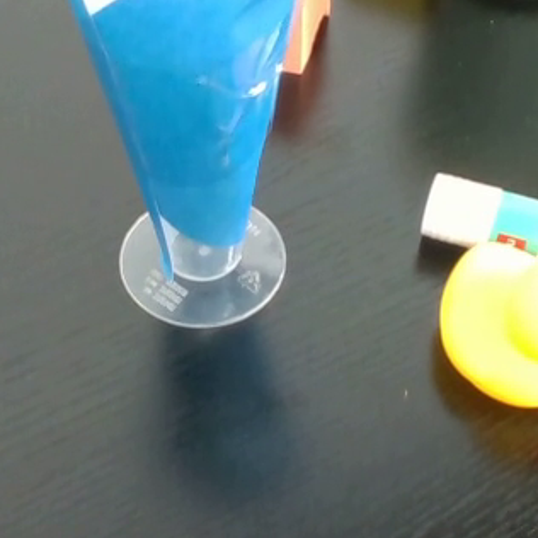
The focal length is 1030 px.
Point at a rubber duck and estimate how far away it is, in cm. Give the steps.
Location: (525, 319)
Edge pixels: (514, 405), (535, 257)
Span in pixels = sqrt((535 - 514)^2 + (405 - 257)^2) = 149 px
Actual span: about 4.4 cm
Distance = focal length * actual span / span in pixels = 1030 * 4.4 / 149 = 30.4 cm
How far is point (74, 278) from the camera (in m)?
0.329
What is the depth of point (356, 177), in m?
0.362
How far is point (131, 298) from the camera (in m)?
0.325
